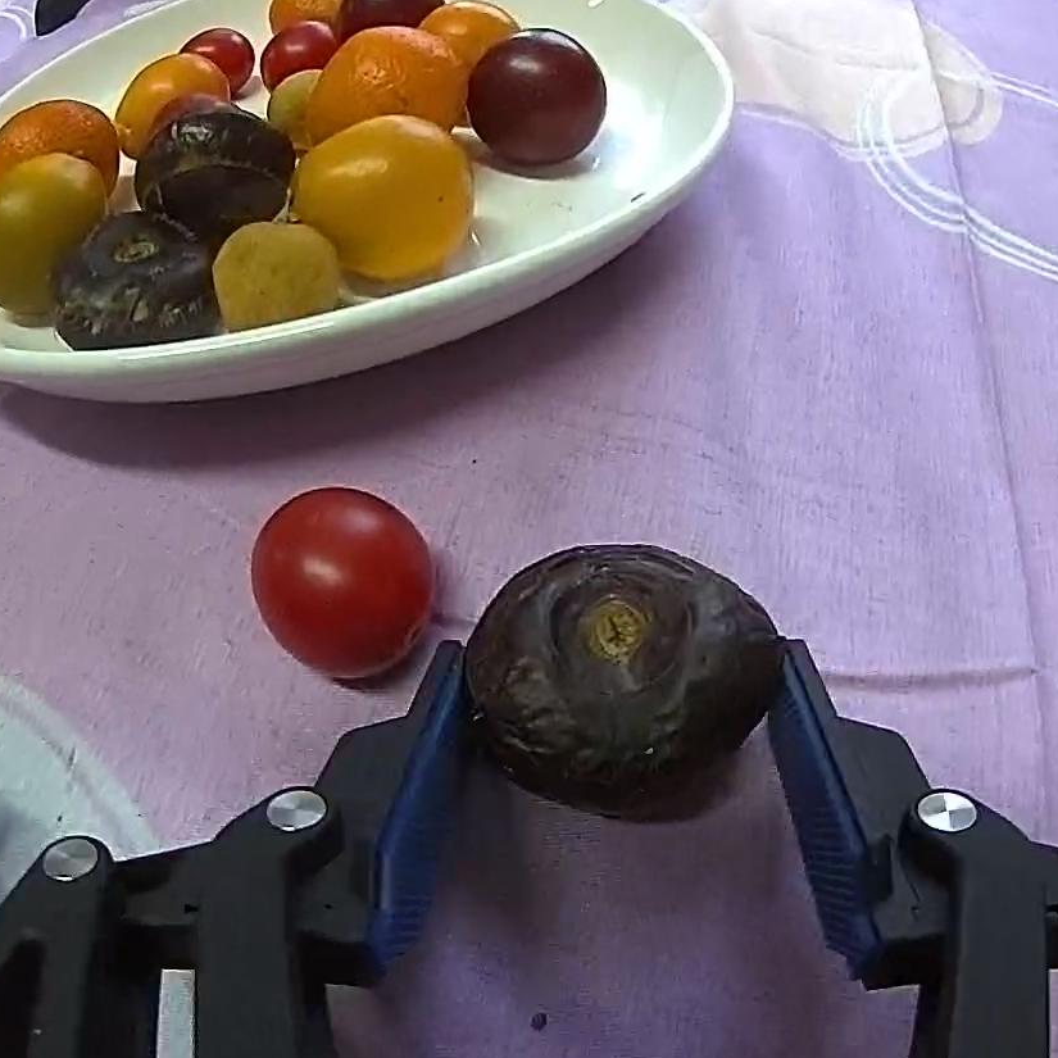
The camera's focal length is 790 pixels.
Q1. To push the dark fruit near (617,667) toward the orange fruit near (381,71), should I put my hand on the left or right side of the dark fruit near (617,667), as seen from the camera?
A1. right

Q2. Is a small rightward camera yaw a good way to centre the cloth near (1016,355)?
A2. yes

Q3. Leave the leftmost of the two items and take the other. Which one gets taken, the dark fruit near (617,667) or the red tomato near (339,570)?
A3. the dark fruit

Q4. If both were the same real size, which would look smaller in the photo: the red tomato near (339,570) or the orange fruit near (381,71)?
A4. the orange fruit

